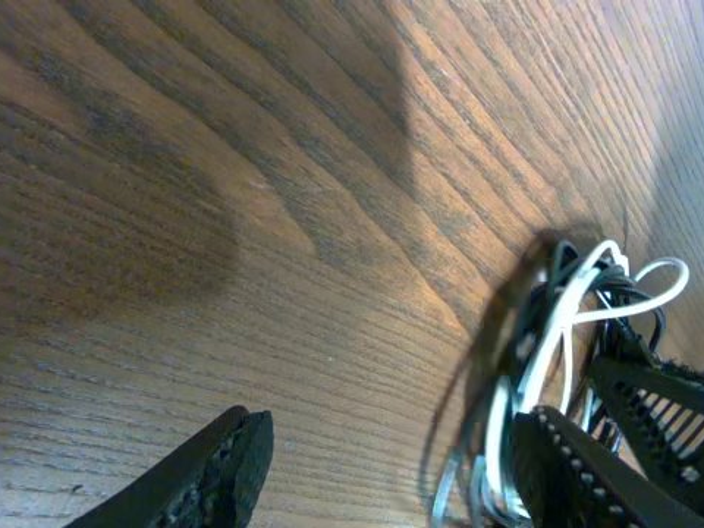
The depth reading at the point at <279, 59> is 11.7 cm.
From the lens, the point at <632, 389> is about 22.3 cm away.
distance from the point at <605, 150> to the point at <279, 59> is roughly 16.0 cm
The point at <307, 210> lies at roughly 13.1 cm from the camera.
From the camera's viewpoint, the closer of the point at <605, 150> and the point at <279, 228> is the point at <279, 228>.
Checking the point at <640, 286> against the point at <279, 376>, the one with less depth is the point at <279, 376>.
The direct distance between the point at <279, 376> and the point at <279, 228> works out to 4.3 cm.
